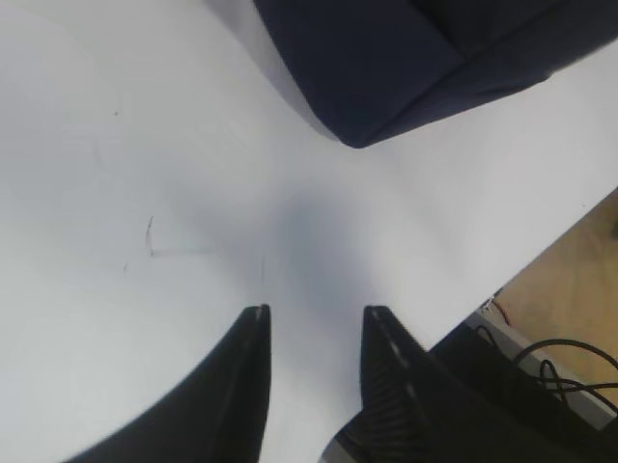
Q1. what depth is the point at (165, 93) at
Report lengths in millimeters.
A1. ~261 mm

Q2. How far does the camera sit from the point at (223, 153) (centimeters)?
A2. ~26.8 cm

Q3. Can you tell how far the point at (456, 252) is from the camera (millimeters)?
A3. ~308 mm

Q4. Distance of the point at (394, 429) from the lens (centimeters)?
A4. ~8.5 cm

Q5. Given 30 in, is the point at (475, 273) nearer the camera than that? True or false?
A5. True

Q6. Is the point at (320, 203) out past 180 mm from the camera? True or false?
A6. True

